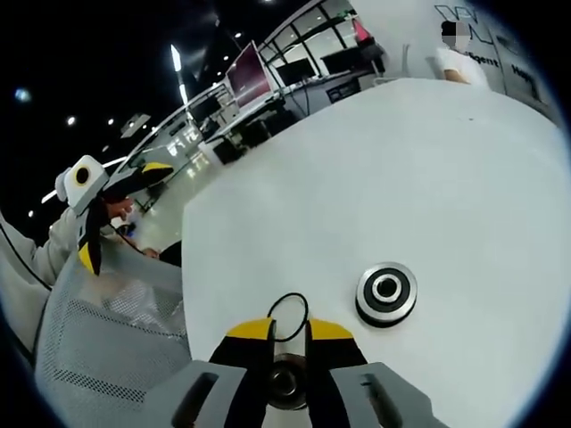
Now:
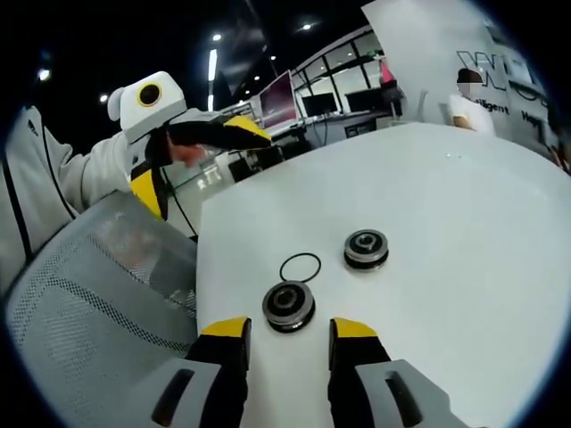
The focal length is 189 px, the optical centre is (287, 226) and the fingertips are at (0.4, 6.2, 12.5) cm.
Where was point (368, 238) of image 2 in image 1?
[389, 282]
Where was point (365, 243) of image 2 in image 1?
[383, 292]
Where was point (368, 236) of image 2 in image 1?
[387, 279]
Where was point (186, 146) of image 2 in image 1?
[118, 202]
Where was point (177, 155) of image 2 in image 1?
[112, 213]
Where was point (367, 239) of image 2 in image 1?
[386, 283]
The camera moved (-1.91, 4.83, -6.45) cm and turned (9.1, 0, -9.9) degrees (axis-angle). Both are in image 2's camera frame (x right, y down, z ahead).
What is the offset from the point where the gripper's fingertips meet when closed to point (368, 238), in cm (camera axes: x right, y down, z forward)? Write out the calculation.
Match in image 1: (389, 282)
Lens distortion: significant, but it mostly cancels in the depth
Without the rotation = (389, 282) rotated by (-9.1, 0, 9.9) degrees = (382, 335)
Parallax in y = 335 - 238 = 97 px
Pixels from centre = 335 - 226 = 109 px
Depth = (focal length * move down - pixels from centre * move ahead) / parallax = (189 * 4.83 - 109 * (-6.45)) / 97 = (912.87 - (-703.05)) / 97 = 1615.92 / 97 = 16.7 cm
Right of the camera: about 7.7 cm
Down from the camera: about 1.2 cm
From the fingertips = (right, down, depth) - fingertips = (7.7, 1.2, 16.7) - (0.4, 6.2, 12.5) = (7.3, -5.0, 4.2) cm
Between the fingers? no
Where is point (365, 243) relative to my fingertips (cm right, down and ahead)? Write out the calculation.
Match in image 1: (383, 292)
Lens distortion: significant, but it mostly cancels in the depth
Without the rotation = (383, 292) rotated by (-9.1, 0, 9.9) degrees = (374, 345)
Parallax in y = 345 - 243 = 102 px
Pixels from centre = 345 - 226 = 119 px
Depth = (focal length * move down - pixels from centre * move ahead) / parallax = (189 * 4.83 - 119 * (-6.45)) / 102 = (912.87 - (-767.55)) / 102 = 1680.42 / 102 = 16.5 cm
Right of the camera: about 7.2 cm
Down from the camera: about 1.6 cm
From the fingertips = (right, down, depth) - fingertips = (7.2, 1.6, 16.5) - (0.4, 6.2, 12.5) = (6.8, -4.6, 4.0) cm
Between the fingers? no
